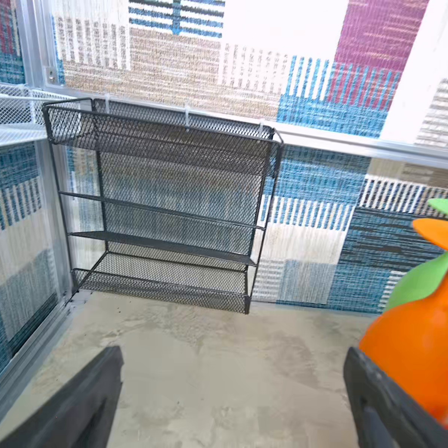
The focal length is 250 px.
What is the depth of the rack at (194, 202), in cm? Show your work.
True size ≈ 44.0 cm
Edge pixels: (58, 189), (268, 218)
Apparent size = √((268 - 58)² + (218 - 189)²) = 212 px
Depth = focal length · true size / apparent size = 250 · 44.0 / 212 = 51.9 cm
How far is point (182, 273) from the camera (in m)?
0.574
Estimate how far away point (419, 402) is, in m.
0.202
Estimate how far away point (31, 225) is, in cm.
48.2
